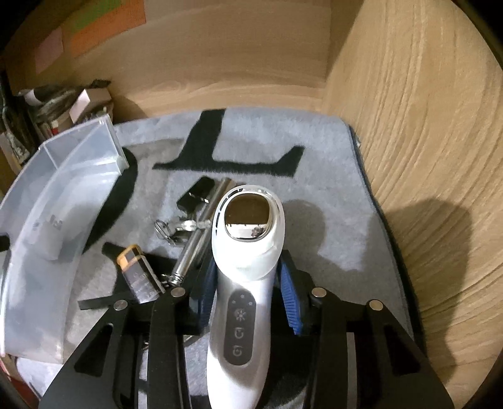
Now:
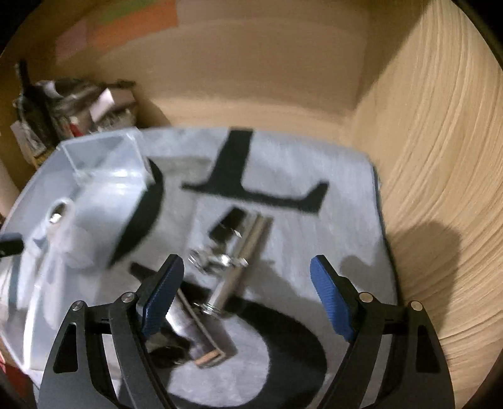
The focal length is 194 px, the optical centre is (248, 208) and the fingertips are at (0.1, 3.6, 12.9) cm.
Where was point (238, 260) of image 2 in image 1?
[204, 223]
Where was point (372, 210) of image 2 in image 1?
[354, 168]
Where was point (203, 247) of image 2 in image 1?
[171, 218]
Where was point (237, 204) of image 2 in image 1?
[207, 175]
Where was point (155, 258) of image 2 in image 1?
[126, 235]
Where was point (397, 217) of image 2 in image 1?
[381, 168]
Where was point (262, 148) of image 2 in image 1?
[234, 123]
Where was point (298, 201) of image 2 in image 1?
[272, 167]
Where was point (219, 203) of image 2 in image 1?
[190, 176]
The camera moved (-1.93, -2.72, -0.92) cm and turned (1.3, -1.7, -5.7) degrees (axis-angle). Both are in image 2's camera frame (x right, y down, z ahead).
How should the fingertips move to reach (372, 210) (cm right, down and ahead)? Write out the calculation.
Same point in image 1: (354, 168)
Lens distortion: too large to triangulate
Depth ~ 18.0 cm
Right of the camera ~ 13.5 cm
Down from the camera ~ 0.1 cm
Offset = (right, down, depth) - fingertips = (13.5, 0.1, 18.0) - (0.1, 3.6, 12.9) = (13.4, -3.5, 5.1) cm
Between the fingers? no
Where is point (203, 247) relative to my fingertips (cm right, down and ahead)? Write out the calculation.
Same point in image 1: (171, 218)
Lens distortion: small
Without the rotation = (171, 218) rotated by (-1.3, 1.7, 5.7) degrees = (177, 215)
Parallax in y = 215 - 247 = -32 px
Pixels from centre = 215 - 208 = 7 px
Depth = (focal length * move down - pixels from centre * move ahead) / parallax = (194 * (-2.72) - 7 * (-0.92)) / (-32) = (-527.68 - (-6.44)) / (-32) = -521.24 / (-32) = 16.3 cm
Right of the camera ~ -3.9 cm
Down from the camera ~ 3.4 cm
Offset = (right, down, depth) - fingertips = (-3.9, 3.4, 16.3) - (0.1, 3.6, 12.9) = (-4.0, -0.2, 3.4) cm
Between the fingers? no
